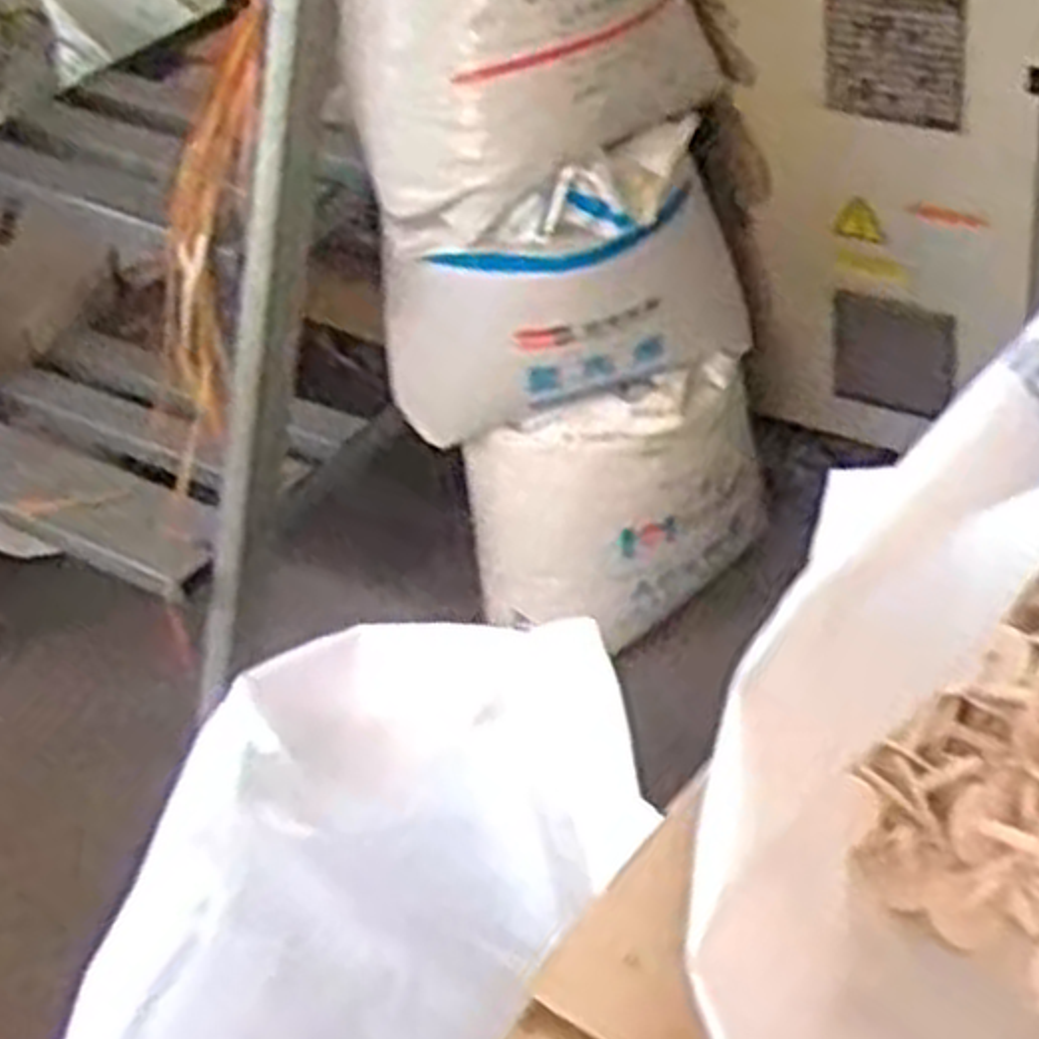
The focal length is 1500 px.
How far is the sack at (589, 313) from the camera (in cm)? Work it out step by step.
Edge pixels: (385, 349), (726, 240)
True size: about 34.2 cm
Size in pixels = sqrt((726 - 385)^2 + (349 - 240)^2) = 358 px
Distance from the camera = focal length * true size / size in pixels = 1500 * 34.2 / 358 = 143.3 cm
